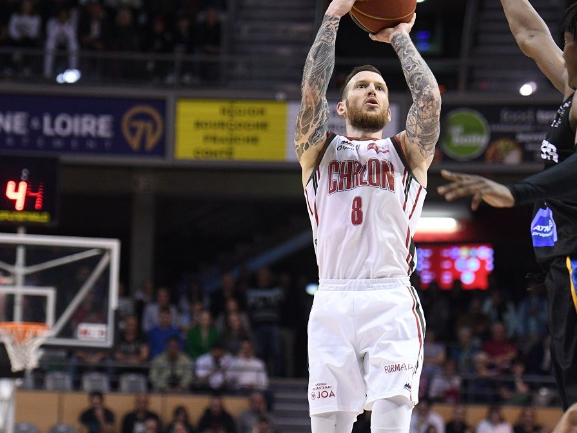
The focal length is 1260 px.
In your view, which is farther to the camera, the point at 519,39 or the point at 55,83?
the point at 55,83

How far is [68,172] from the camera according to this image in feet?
75.5

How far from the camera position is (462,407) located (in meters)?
17.2

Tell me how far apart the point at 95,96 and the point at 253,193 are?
138 inches

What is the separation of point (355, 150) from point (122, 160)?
15.5 meters

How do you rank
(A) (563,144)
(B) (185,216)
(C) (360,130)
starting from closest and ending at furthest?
(A) (563,144) → (C) (360,130) → (B) (185,216)

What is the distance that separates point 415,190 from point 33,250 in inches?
370

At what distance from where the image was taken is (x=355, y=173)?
6.15 metres

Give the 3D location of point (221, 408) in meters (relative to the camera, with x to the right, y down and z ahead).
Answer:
(-0.90, 2.59, 16.99)

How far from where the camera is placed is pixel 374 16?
6.25 meters

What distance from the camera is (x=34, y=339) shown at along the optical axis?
14273 mm

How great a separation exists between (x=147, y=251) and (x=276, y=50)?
14.3 ft

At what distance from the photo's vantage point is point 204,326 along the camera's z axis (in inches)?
746

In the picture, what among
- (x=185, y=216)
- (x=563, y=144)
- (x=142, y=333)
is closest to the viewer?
(x=563, y=144)

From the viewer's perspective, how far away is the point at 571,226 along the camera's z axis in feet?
17.8

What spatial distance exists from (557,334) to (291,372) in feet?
50.2

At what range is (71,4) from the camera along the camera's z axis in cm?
2287

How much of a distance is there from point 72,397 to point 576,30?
13.4 metres

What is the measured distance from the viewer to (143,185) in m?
23.0

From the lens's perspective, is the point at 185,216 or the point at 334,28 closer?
the point at 334,28

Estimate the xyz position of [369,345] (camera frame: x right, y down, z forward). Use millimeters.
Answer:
(385, 612, 5942)

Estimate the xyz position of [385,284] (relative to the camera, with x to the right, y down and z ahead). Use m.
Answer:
(0.47, 0.33, 6.04)

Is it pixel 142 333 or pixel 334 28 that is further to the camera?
pixel 142 333
